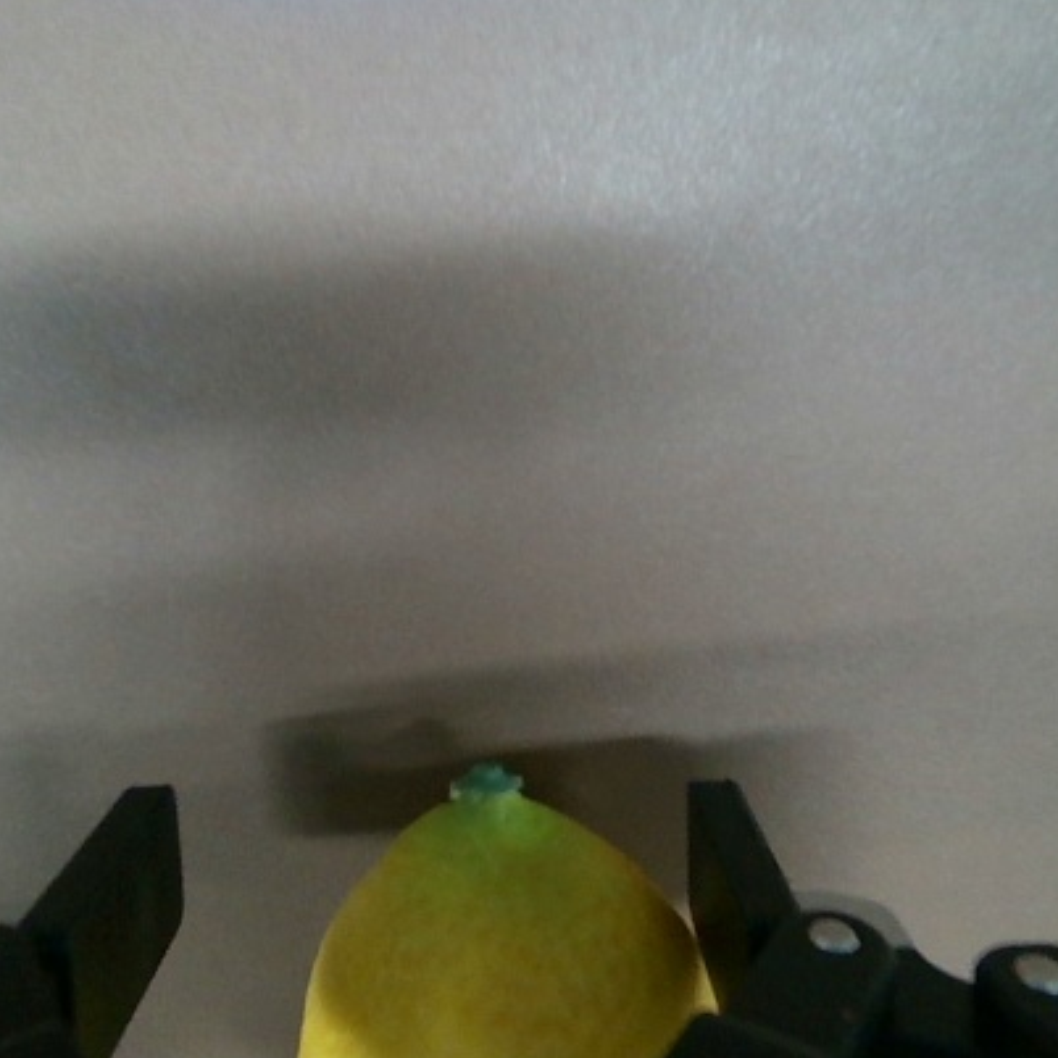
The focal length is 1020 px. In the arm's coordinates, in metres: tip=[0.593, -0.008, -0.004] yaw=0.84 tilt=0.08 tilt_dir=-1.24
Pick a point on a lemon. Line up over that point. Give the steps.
Lemon: pixel (501, 932)
Going straight down, the gripper lands at: (434, 809)
Error right in the image ≈ 0.012 m
Error up in the image ≈ 0.004 m
Image right, in the arm's axes = (cos(yaw), sin(yaw)) = (cos(0.84), sin(0.84)) = (0.667, 0.745)
Image up, in the arm's axes = (-sin(yaw), cos(yaw)) = (-0.745, 0.667)
Move = error right × image right + error up × image up = 0.012 × (0.667, 0.745) + 0.004 × (-0.745, 0.667) = (0.005, 0.012) m
New position = tip + move = (0.593, -0.008) + (0.005, 0.012) = (0.598, 0.004) m
Distance to move = √(0.005² + 0.012²) = 0.013 m
Already lined up (within 0.02 m)? 0.013 < 0.02, so yes
